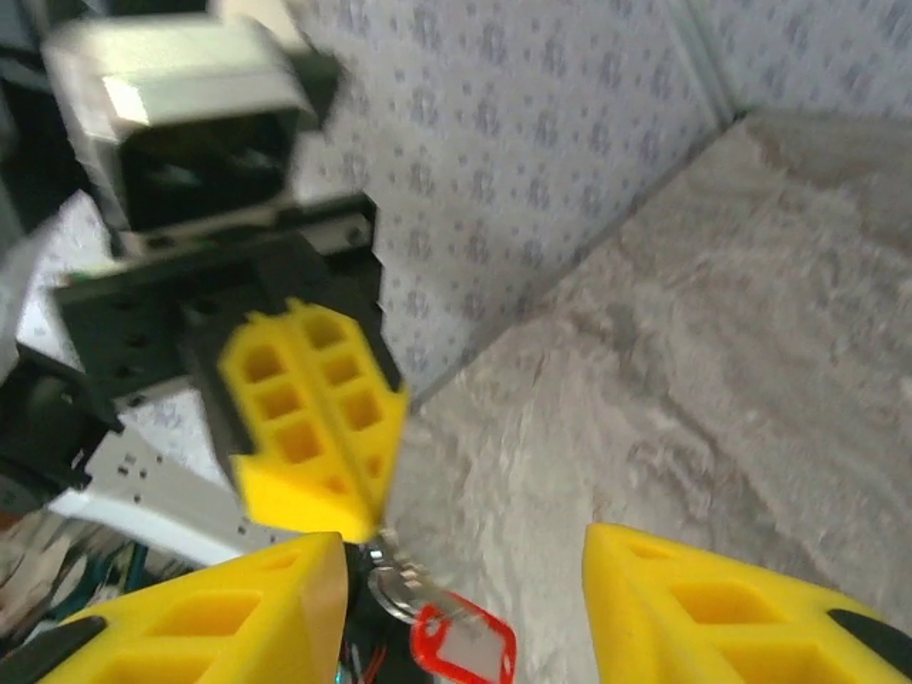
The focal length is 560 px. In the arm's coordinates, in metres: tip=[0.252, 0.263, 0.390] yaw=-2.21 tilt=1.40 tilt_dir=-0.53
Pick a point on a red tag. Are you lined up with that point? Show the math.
Red tag: at (470, 649)
Where the gripper would land if lowered straight down: below the picture
Error right in the picture ≈ -0.045 m
Error up in the picture ≈ 0.022 m
Picture right, in the arm's axes = (cos(yaw), sin(yaw)) = (cos(-2.21), sin(-2.21)) = (-0.597, -0.803)
Picture up, in the arm's axes = (-sin(yaw), cos(yaw)) = (0.803, -0.597)
Move = error right · picture right + error up · picture up = -0.045 · (-0.597, -0.803) + 0.022 · (0.803, -0.597) = (0.045, 0.023) m
Goal = tip + move = (0.252, 0.263) + (0.045, 0.023) = (0.297, 0.286) m
Length of the move = √(0.045² + 0.023²) = 0.051 m
Lined up (within 0.02 m)? 0.051 ≥ 0.02, so no
